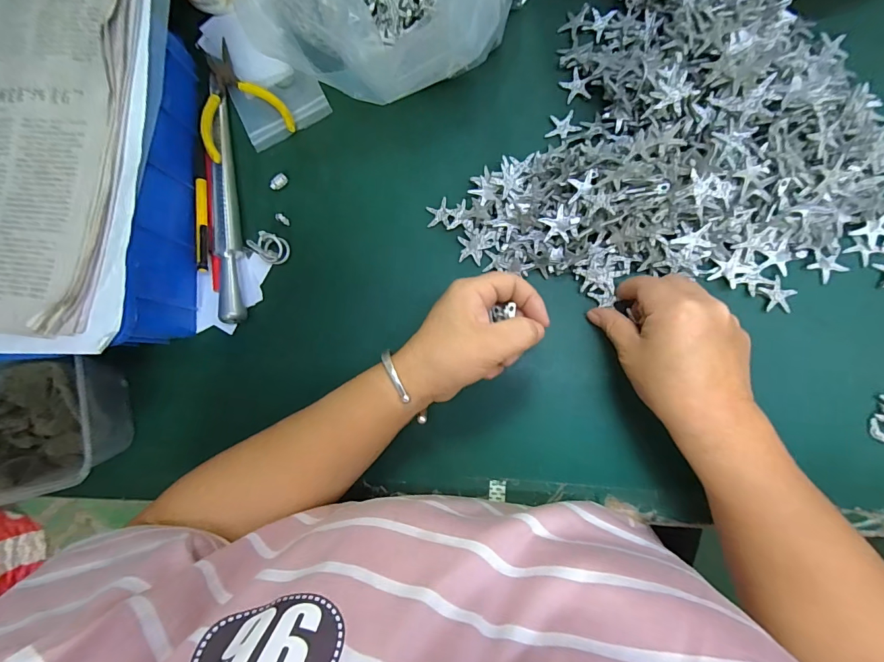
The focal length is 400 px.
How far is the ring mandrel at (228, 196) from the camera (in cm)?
35.4
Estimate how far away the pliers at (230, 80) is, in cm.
36.6
